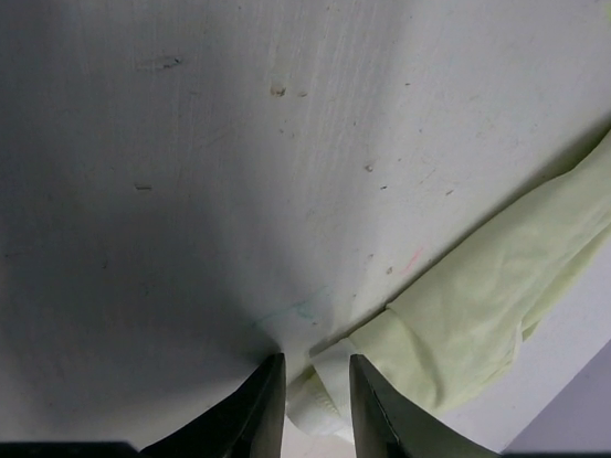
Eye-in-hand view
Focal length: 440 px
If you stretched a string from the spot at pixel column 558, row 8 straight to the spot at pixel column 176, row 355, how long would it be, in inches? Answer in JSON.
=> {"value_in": 5.5}
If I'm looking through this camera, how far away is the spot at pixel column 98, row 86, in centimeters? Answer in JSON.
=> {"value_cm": 6.8}
